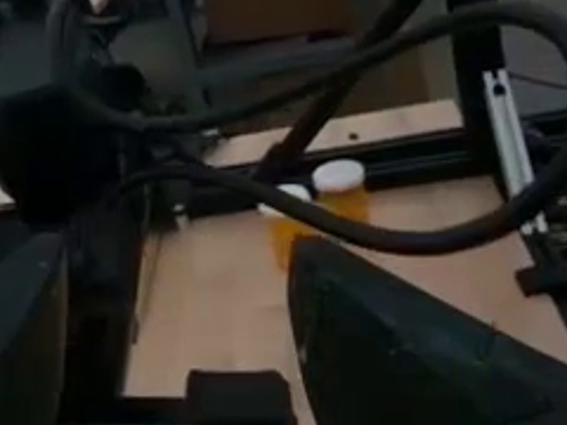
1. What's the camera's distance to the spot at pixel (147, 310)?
Approximately 71.6 cm.
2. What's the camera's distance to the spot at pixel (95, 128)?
Approximately 27.9 cm.
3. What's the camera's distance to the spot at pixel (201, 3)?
Approximately 249.7 cm.
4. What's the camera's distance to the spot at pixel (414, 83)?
Approximately 265.3 cm.
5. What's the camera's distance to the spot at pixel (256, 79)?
Approximately 244.0 cm.
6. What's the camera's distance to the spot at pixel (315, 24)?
Approximately 251.6 cm.
